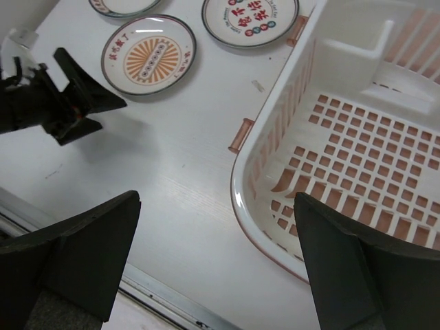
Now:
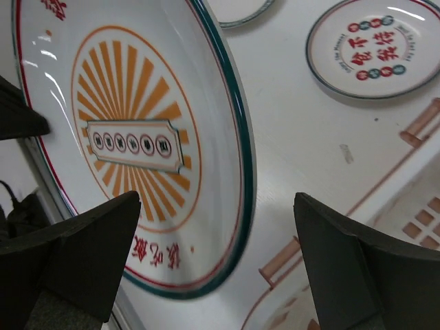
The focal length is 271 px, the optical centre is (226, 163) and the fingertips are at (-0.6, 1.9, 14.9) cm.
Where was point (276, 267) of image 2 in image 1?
[239, 140]
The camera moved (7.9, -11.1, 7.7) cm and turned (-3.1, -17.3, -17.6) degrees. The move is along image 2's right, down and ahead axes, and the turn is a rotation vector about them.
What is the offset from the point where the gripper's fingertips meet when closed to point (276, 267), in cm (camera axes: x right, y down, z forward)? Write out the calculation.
Same point in image 1: (239, 140)
Lens distortion: small
Corrected for the turn = (239, 140) rotated by (3.1, 17.3, 17.6) degrees = (333, 142)
Parallax in y = 142 - 267 = -125 px
Pixels from centre = 142 - 163 = -21 px
Depth = (focal length * move down - pixels from centre * move ahead) / parallax = (271 * (-11.1) - (-21) * 7.7) / (-125) = (-3008.1 - (-161.7)) / (-125) = -2846.4 / (-125) = 22.8 cm
Right of the camera = (x - centre x) * depth / focal length = (276 - 226) * 22.8 / 271 = 4.2 cm
Down from the camera = (y - centre y) * depth / focal length = (267 - 163) * 22.8 / 271 = 8.7 cm
From the fingertips = (right, down, depth) - fingertips = (4.2, 8.7, 22.8) - (-0.6, 1.9, 14.9) = (4.8, 6.8, 7.9) cm
Between the fingers? no
